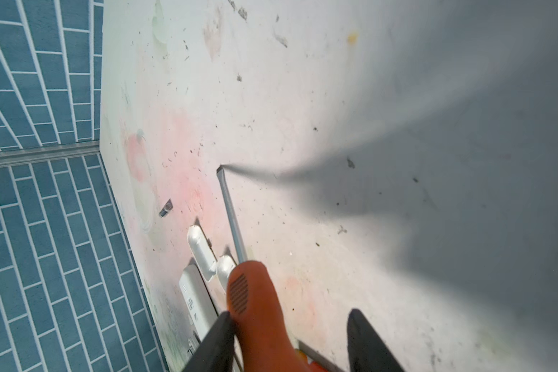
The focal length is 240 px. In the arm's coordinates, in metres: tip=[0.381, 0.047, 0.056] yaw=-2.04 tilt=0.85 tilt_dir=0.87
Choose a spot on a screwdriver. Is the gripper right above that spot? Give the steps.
Screwdriver: pixel (257, 309)
Where the gripper would land: (348, 273)
Error right in the image ≈ -0.001 m
Error up in the image ≈ 0.012 m (measured in the arm's xy plane; from this camera angle, the point appears below the landing spot)
Image right, in the arm's axes = (cos(yaw), sin(yaw)) = (cos(-2.04), sin(-2.04)) = (-0.452, -0.892)
Image up, in the arm's axes = (-sin(yaw), cos(yaw)) = (0.892, -0.452)
Move = error right × image right + error up × image up = -0.001 × (-0.452, -0.892) + 0.012 × (0.892, -0.452) = (0.011, -0.005) m
Target = tip + move = (0.381, 0.047) + (0.011, -0.005) = (0.392, 0.042) m
Length of the move = √(0.011² + (-0.005)²) = 0.012 m
Lined up (within 0.02 m)? 0.012 < 0.02, so yes
